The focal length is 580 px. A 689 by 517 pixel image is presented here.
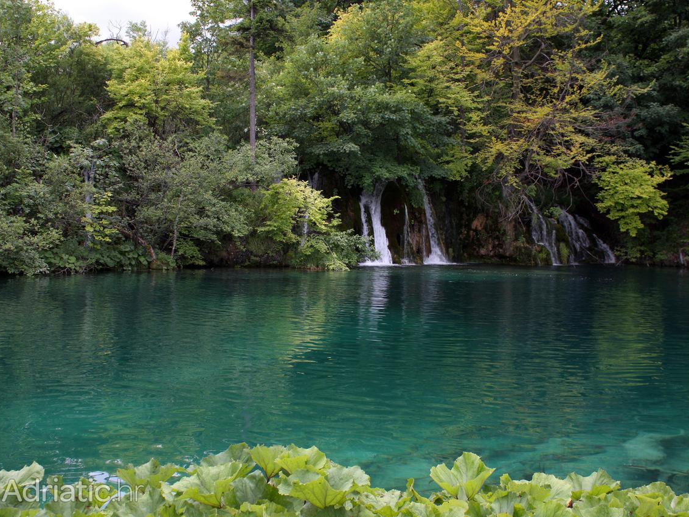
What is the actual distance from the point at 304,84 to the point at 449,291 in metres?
14.8

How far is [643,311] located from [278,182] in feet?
50.9

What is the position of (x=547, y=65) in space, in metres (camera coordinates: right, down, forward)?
(9.88, -9.39, 28.44)

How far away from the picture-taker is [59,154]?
22.2 meters

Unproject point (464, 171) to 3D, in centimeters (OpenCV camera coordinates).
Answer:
(589, -427, 2878)

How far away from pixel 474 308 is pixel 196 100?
17.1 meters

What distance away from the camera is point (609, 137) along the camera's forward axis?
2832 centimetres

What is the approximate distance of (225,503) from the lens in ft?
6.01

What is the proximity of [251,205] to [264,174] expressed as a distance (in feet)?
4.36

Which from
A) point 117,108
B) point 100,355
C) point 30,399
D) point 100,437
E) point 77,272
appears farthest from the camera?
point 117,108

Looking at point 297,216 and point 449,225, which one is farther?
point 449,225

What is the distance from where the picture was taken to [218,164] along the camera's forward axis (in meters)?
22.5

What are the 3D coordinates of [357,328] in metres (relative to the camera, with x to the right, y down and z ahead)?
(0.23, 1.18, 9.94)

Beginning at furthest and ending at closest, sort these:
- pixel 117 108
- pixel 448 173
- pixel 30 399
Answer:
pixel 448 173 > pixel 117 108 > pixel 30 399

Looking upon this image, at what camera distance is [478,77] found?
93.3 ft

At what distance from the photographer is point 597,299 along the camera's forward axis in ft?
47.0

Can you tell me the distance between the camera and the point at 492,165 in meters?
29.3

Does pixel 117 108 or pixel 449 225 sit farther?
pixel 449 225

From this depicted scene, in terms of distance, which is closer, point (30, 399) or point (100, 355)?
point (30, 399)

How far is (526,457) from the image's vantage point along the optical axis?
14.9 ft

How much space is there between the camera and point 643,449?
4.76 meters

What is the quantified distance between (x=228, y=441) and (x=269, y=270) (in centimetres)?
1729

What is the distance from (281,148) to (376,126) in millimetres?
4688
